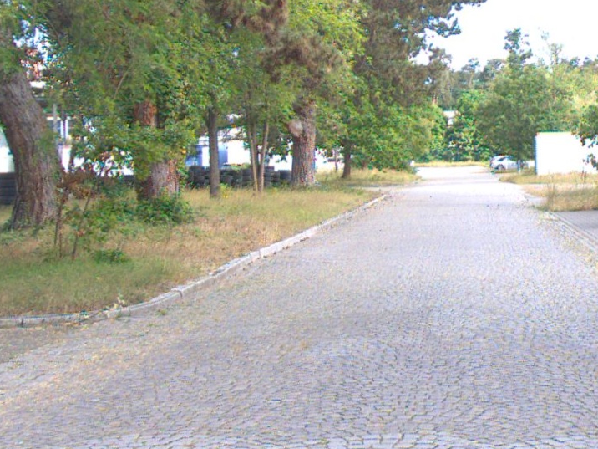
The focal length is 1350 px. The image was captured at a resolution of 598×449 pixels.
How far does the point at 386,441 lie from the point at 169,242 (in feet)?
48.9

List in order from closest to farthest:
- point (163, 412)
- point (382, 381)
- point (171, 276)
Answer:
point (163, 412)
point (382, 381)
point (171, 276)

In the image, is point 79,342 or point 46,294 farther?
point 46,294

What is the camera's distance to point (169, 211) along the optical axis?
25.8m

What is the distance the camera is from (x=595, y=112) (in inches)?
1659

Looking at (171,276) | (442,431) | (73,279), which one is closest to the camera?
(442,431)

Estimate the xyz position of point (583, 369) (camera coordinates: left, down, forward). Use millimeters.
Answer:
(-2034, 998, 9565)

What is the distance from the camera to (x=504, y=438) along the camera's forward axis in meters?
7.20

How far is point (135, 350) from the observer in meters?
11.9

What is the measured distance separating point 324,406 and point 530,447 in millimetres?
1743

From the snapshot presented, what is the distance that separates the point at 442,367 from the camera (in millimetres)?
9793

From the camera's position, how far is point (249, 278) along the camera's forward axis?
19467 millimetres

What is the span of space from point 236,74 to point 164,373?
30209 mm

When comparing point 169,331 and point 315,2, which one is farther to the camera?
point 315,2

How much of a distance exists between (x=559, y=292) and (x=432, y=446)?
862 cm

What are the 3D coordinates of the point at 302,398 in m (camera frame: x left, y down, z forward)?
(-0.03, 1.05, 8.74)

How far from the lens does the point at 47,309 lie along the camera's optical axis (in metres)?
14.4

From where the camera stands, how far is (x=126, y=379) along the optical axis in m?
10.1

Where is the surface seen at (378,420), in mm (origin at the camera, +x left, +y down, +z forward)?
(-467, 1087, 7916)

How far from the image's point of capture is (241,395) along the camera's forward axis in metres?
9.02

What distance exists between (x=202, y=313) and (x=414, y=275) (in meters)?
4.05

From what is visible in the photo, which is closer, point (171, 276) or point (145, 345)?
point (145, 345)

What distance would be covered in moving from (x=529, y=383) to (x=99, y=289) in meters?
7.39
